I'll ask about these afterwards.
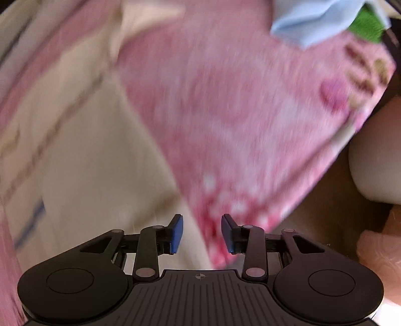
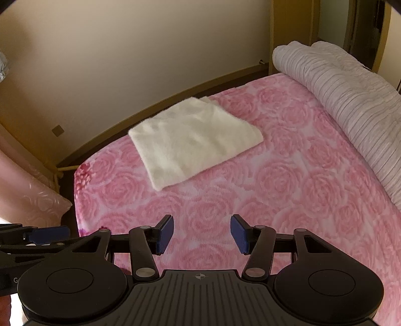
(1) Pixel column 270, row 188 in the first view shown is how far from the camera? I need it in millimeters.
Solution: approximately 228 millimeters
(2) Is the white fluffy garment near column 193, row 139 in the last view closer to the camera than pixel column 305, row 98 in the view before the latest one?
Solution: no
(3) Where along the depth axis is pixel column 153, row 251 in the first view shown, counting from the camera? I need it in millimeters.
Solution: approximately 72 millimeters
